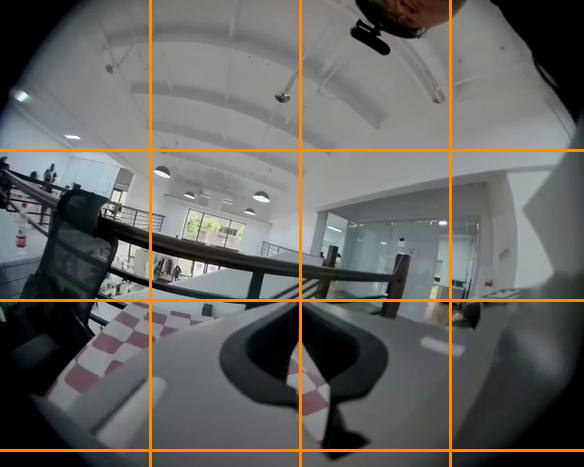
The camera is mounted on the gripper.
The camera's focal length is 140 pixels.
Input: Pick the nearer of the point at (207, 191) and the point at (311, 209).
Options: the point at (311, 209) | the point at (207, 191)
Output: the point at (311, 209)
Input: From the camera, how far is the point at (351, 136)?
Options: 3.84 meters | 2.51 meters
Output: 2.51 meters
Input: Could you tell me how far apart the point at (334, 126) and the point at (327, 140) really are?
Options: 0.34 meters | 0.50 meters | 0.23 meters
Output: 0.50 meters
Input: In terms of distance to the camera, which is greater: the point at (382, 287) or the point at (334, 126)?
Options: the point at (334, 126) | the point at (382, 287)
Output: the point at (382, 287)
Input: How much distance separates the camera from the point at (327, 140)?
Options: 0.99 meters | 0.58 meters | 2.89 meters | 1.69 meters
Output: 2.89 meters
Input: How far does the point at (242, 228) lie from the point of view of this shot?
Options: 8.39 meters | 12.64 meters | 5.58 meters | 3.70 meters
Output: 5.58 meters
